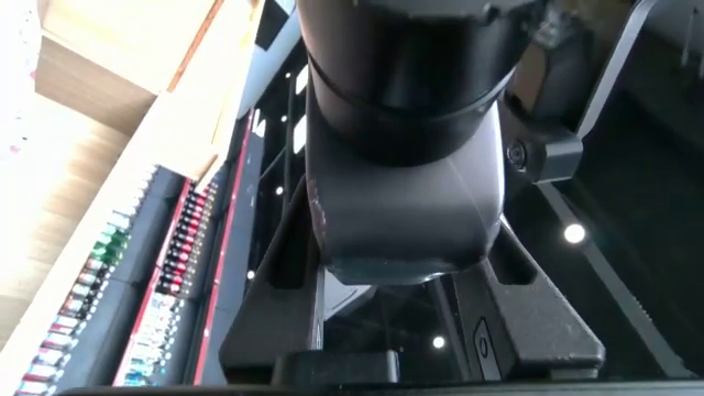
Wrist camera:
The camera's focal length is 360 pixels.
How much distance separates the camera from point (573, 86), in m? Roughly is fine. Use a full sentence.
In this image, the depth of point (573, 86) is roughly 0.20 meters.
How much distance separates the camera from point (609, 22), in m? Roughly is fine. Use a full sentence.
In this image, the depth of point (609, 22) is roughly 0.19 meters.
How much distance separates the camera from point (589, 63), in m? Roughly is fine. Use a full sentence.
In this image, the depth of point (589, 63) is roughly 0.20 meters.
How much distance separates the camera from point (568, 132), in m? Roughly is fine. Use a full sentence.
In this image, the depth of point (568, 132) is roughly 0.20 meters.
